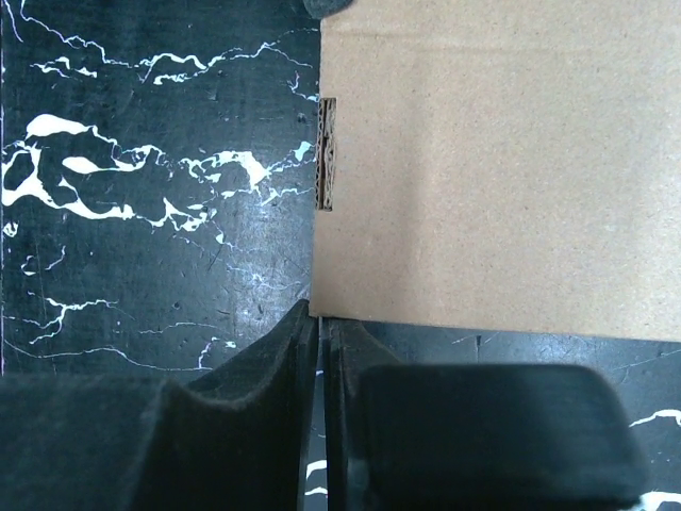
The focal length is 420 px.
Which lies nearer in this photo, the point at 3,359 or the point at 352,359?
the point at 352,359

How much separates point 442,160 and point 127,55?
13.6 cm

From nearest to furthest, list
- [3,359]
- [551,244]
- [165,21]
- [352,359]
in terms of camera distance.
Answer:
[352,359] → [551,244] → [165,21] → [3,359]

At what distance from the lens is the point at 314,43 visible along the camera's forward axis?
6.25 inches

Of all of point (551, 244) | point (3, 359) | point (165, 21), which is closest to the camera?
point (551, 244)

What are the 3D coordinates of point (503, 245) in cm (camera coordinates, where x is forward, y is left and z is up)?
(11.1, -4.3, 0.4)

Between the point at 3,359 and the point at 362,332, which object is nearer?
the point at 362,332

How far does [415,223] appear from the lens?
11.2 centimetres

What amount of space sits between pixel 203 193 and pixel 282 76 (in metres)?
0.055

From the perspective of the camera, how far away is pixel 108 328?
0.178 metres

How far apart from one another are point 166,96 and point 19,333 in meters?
0.122

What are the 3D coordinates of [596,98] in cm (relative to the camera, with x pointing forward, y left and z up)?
(10.5, -6.5, 4.1)

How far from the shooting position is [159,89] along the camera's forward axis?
165 millimetres

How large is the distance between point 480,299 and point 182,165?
12.5cm

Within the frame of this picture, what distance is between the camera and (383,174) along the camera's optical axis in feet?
0.365

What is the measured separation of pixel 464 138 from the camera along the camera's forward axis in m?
0.109

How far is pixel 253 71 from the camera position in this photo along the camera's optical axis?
0.162 m

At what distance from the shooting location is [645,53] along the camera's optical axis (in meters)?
0.104

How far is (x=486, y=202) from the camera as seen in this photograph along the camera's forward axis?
0.362 ft

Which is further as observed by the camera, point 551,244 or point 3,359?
point 3,359

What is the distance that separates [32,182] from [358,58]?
15.0 centimetres

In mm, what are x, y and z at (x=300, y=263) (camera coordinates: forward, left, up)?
(169, 16, -2)

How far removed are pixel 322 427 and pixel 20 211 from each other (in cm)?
15.7
